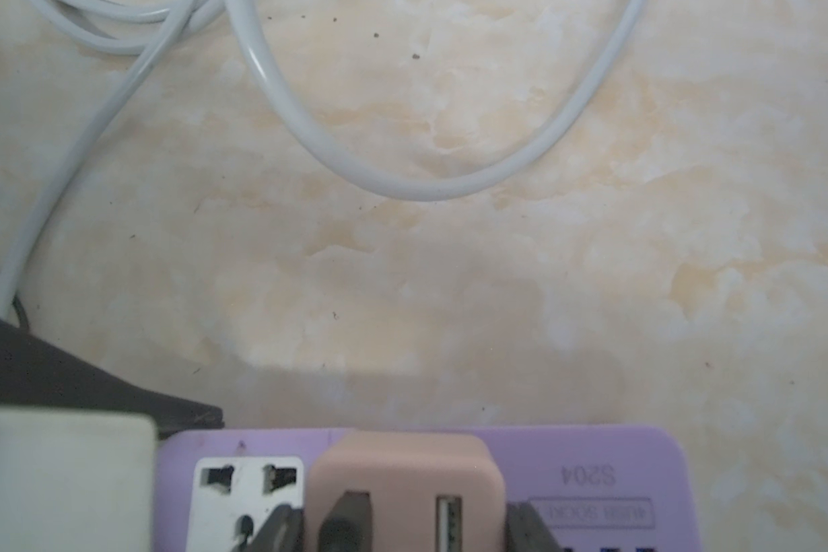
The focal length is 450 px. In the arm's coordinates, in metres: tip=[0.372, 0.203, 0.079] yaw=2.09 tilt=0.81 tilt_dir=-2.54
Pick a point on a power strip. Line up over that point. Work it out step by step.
Power strip: at (600, 474)
Spot straight below the gripper: (405, 503)
Error right in the image ~ 0.049 m
Error up in the image ~ 0.003 m
Image right, in the arm's axes = (cos(yaw), sin(yaw)) = (cos(2.09), sin(2.09)) = (-0.496, 0.868)
Image up, in the arm's axes = (-sin(yaw), cos(yaw)) = (-0.868, -0.496)
Move = error right * image right + error up * image up = 0.049 * (-0.496, 0.868) + 0.003 * (-0.868, -0.496) = (-0.027, 0.041) m
New position = tip + move = (0.372, 0.203) + (-0.027, 0.041) = (0.345, 0.244) m
Distance to move = sqrt((-0.027)**2 + 0.041**2) = 0.049 m
Lined up before moving (within 0.02 m)? 0.049 >= 0.02, so no
